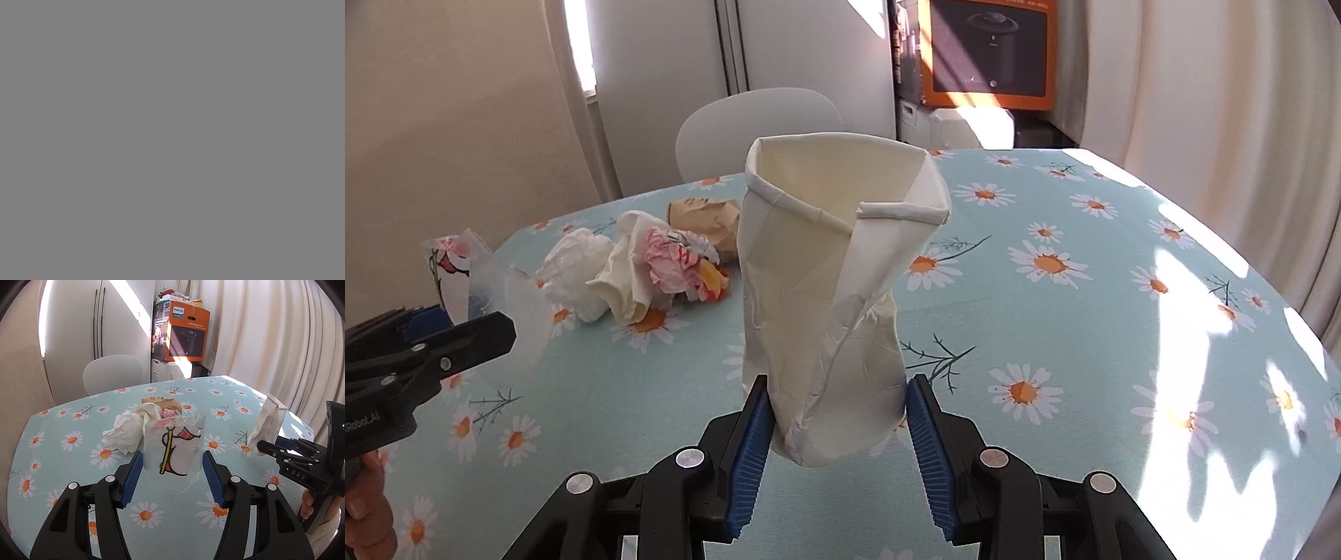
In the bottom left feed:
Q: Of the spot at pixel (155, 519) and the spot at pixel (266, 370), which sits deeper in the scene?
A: The spot at pixel (266, 370).
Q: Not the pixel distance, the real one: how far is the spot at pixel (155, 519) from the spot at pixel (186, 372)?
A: Roughly 1150 millimetres.
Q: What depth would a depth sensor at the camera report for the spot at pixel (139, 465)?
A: Roughly 105 millimetres.
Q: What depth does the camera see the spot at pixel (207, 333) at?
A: Roughly 1074 millimetres.
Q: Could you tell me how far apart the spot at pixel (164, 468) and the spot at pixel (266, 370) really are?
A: Roughly 992 millimetres.
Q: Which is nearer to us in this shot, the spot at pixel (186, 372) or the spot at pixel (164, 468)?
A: The spot at pixel (164, 468).
